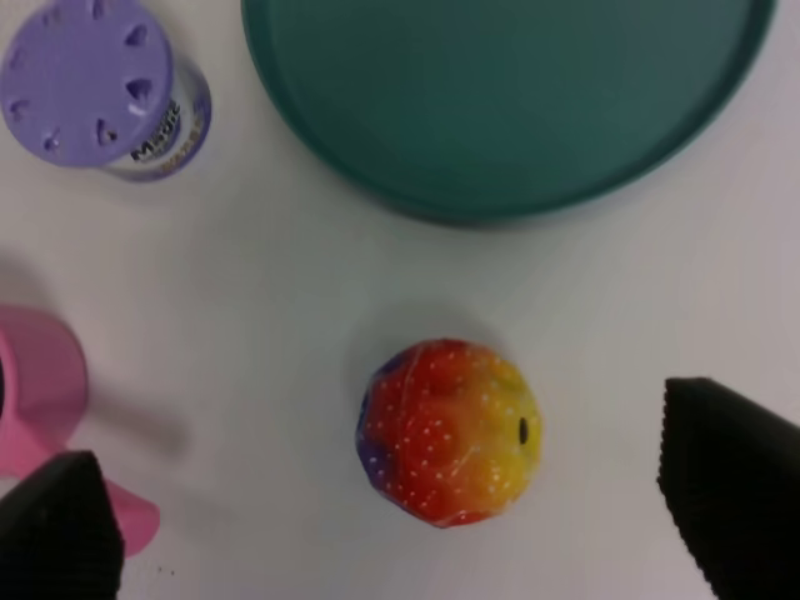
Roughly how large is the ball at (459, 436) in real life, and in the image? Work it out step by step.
True size: about 6.6 cm
Opposite edges: (367, 390), (534, 473)
Size in the image = sqrt((534 - 367)^2 + (473 - 390)^2) = 186 px
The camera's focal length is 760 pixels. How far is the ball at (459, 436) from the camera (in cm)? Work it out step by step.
Depth = focal length * true size / size in the image = 760 * 6.6 / 186 = 27.0 cm
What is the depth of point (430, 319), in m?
0.328
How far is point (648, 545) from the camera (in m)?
0.290
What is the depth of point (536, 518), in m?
0.301
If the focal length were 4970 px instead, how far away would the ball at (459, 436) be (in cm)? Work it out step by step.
Depth = focal length * true size / size in the image = 4970 * 6.6 / 186 = 176.4 cm
